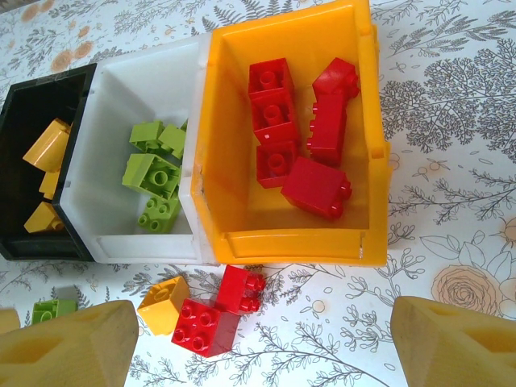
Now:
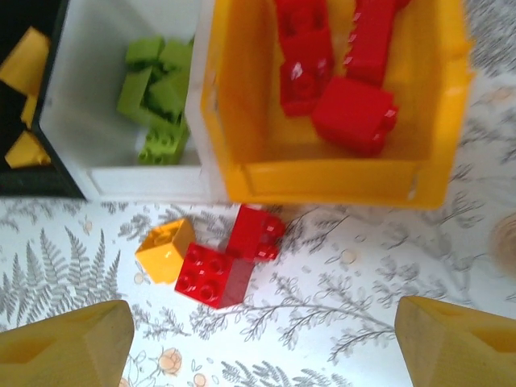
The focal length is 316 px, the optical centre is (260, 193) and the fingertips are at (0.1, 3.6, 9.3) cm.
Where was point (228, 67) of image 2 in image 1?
[212, 157]
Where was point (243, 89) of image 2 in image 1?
[226, 170]
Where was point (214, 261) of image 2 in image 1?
[205, 315]
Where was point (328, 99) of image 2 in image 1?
[294, 177]
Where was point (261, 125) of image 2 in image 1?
[243, 195]
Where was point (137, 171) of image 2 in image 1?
[139, 237]
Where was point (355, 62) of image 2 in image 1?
[314, 147]
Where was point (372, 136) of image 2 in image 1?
[331, 206]
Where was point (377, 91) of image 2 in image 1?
[333, 170]
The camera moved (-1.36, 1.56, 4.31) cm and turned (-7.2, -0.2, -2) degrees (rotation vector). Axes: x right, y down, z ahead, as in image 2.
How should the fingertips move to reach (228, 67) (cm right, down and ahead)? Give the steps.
In image 1: (212, 157)
Lens distortion: small
With the camera's turn undone = (212, 157) rotated by (7.2, 0.2, 2) degrees = (214, 114)
Shift in y = 114 - 67 = 47 px
Pixels from centre = 114 - 193 = -79 px
Depth = (focal length × move down - pixels from centre × move ahead) / shift = (316 × 1.56 - (-79) × 4.31) / 47 = (492.96 - (-340.49)) / 47 = 833.45 / 47 = 17.7 cm
Right of the camera = (x - centre x) × depth / focal length = (228 - 260) × 17.7 / 316 = -1.8 cm
Down from the camera = (y - centre y) × depth / focal length = (67 - 193) × 17.7 / 316 = -7.1 cm
From the fingertips = (right, down, depth) - fingertips = (-1.8, -7.1, 17.7) - (0.1, 3.6, 9.3) = (-1.9, -10.7, 8.4) cm
If I closed now, would that point be between the fingertips? no
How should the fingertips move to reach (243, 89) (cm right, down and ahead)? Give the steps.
In image 1: (226, 170)
Lens distortion: small
With the camera's turn undone = (226, 170) rotated by (7.2, 0.2, 2) degrees = (228, 128)
Shift in y = 128 - 89 = 39 px
Pixels from centre = 128 - 193 = -65 px
Depth = (focal length × move down - pixels from centre × move ahead) / shift = (316 × 1.56 - (-65) × 4.31) / 39 = (492.96 - (-280.15)) / 39 = 773.11 / 39 = 19.8 cm
Right of the camera = (x - centre x) × depth / focal length = (243 - 260) × 19.8 / 316 = -1.1 cm
Down from the camera = (y - centre y) × depth / focal length = (89 - 193) × 19.8 / 316 = -6.5 cm
From the fingertips = (right, down, depth) - fingertips = (-1.1, -6.5, 19.8) - (0.1, 3.6, 9.3) = (-1.2, -10.1, 10.5) cm
If I closed now, would that point be between the fingertips? no
